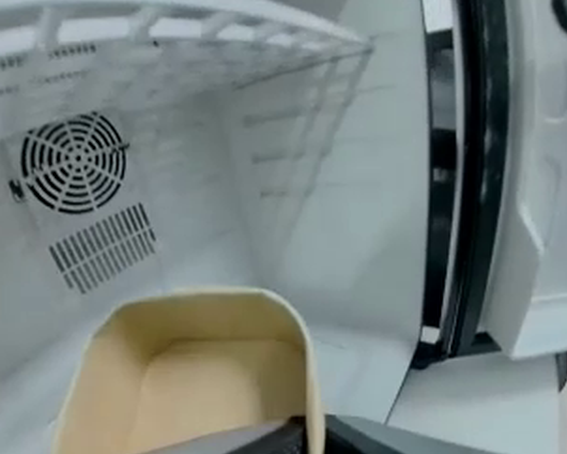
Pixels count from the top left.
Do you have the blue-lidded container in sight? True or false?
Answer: False
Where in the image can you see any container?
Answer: (190,381)
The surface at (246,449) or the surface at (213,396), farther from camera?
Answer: The surface at (213,396) is farther.
